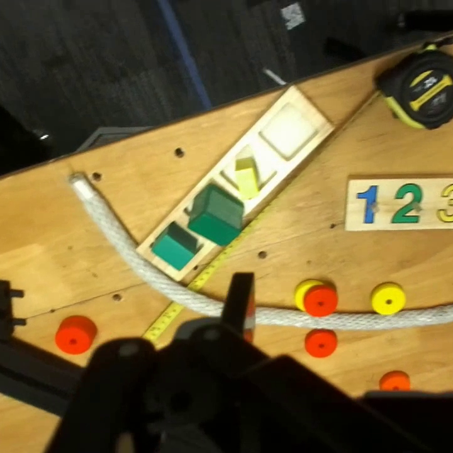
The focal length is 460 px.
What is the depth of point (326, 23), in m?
1.264
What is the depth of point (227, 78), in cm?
130.5
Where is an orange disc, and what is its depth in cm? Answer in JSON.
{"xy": [77, 331], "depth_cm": 48.5}
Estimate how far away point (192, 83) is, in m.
1.303
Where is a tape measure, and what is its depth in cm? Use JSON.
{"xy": [421, 85], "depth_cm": 37.8}
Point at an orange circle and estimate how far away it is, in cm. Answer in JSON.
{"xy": [320, 338], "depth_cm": 51.4}
